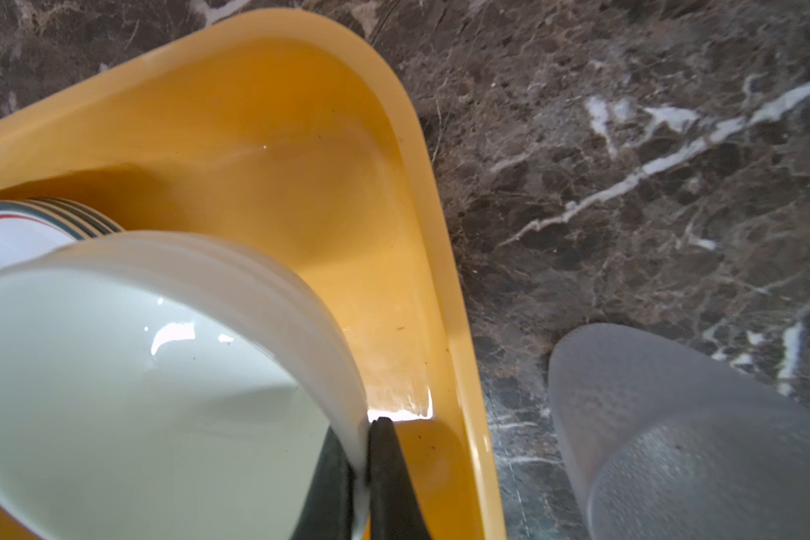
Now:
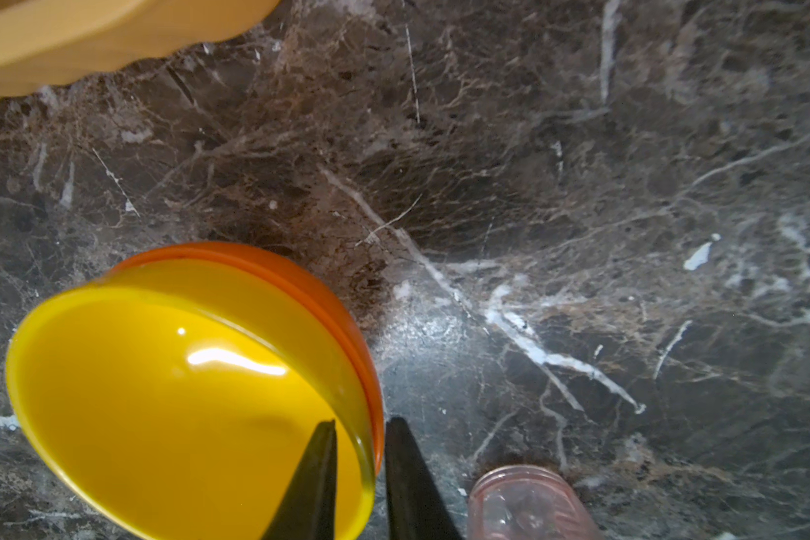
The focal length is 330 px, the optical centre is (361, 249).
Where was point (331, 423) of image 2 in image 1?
moved
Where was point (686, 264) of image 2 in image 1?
out of view
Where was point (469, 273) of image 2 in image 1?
out of view
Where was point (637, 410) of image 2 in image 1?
out of view
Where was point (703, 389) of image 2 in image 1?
out of view
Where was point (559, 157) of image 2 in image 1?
out of view
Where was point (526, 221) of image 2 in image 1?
out of view
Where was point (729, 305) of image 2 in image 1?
out of view
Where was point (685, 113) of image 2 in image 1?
out of view
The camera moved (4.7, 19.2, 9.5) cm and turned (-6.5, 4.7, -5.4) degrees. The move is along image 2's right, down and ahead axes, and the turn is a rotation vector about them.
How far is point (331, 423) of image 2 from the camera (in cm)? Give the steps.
Match in image 1: it moved, so can't triangulate
Estimated depth ~ 9.1 cm
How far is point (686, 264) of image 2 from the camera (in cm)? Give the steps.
Match in image 1: out of view, so can't triangulate
Estimated depth ~ 12.7 cm
